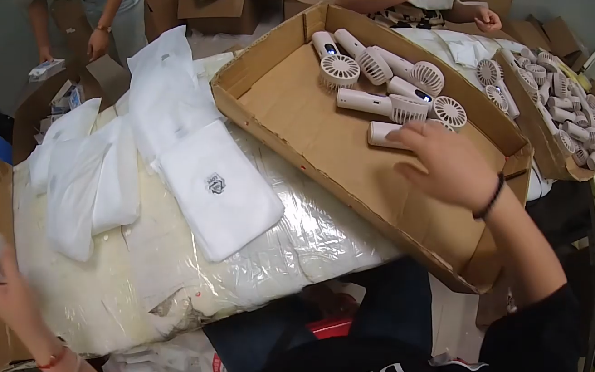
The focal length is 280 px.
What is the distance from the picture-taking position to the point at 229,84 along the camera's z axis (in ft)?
1.28

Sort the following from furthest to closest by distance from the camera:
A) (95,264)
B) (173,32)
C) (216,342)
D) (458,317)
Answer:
(458,317) > (216,342) > (173,32) > (95,264)

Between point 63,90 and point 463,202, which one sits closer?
point 463,202

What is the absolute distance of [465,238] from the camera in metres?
0.35

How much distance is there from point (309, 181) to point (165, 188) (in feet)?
0.68

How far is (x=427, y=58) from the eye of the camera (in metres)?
0.41

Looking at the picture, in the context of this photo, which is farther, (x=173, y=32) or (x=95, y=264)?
(x=173, y=32)

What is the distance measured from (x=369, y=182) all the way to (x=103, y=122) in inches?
19.64

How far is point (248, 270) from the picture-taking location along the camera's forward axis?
339 millimetres

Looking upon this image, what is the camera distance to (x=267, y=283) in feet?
1.10

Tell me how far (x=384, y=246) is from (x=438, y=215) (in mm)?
103

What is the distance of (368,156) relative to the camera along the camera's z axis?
398 mm

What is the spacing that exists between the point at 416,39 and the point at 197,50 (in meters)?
1.61

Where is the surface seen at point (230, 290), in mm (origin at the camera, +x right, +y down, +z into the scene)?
(-84, 130, 326)

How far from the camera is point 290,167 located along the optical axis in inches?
15.39

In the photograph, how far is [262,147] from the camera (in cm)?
40.2

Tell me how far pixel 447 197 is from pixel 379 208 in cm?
12.6

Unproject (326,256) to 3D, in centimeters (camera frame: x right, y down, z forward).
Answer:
(3.8, 8.9, 34.7)

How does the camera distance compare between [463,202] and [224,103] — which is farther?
[224,103]

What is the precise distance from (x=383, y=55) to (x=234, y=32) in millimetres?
1617

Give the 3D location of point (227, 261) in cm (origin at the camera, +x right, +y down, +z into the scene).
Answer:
(-9.0, 9.6, 34.0)

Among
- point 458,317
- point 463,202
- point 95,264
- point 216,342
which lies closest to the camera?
point 463,202

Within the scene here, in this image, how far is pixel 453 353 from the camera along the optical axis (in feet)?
3.00
